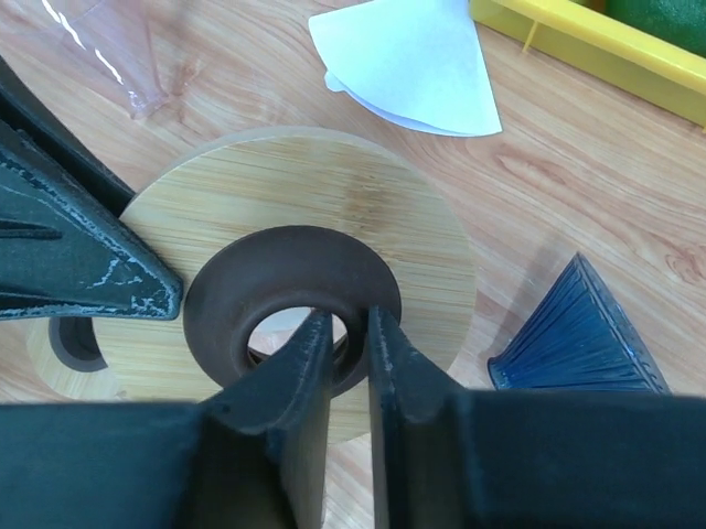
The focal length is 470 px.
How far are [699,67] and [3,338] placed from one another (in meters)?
0.492

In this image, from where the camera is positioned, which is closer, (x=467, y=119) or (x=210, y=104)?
(x=467, y=119)

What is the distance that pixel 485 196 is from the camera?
1.055 feet

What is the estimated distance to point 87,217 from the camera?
11.8 cm

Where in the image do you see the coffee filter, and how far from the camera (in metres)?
(410, 61), 0.328 metres

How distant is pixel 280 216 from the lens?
13.3 cm

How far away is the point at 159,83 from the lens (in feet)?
1.179

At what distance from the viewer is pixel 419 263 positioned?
0.479ft

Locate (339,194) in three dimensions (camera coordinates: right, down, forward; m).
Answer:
(-0.004, -0.019, 0.132)

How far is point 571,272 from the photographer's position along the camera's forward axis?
0.267 metres

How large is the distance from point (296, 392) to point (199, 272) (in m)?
0.070

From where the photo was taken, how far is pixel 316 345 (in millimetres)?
108

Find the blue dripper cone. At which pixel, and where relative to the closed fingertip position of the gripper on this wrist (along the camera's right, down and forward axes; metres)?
(576, 336), offset (0.128, 0.022, 0.106)

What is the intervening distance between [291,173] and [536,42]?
0.868ft

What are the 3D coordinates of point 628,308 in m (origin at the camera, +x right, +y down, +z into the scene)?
(0.177, 0.028, 0.304)

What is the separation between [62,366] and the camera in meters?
0.322

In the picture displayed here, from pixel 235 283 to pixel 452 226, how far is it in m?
0.066

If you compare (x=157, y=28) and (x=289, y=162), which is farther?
(x=157, y=28)

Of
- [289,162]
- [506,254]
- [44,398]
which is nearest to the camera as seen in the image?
[289,162]
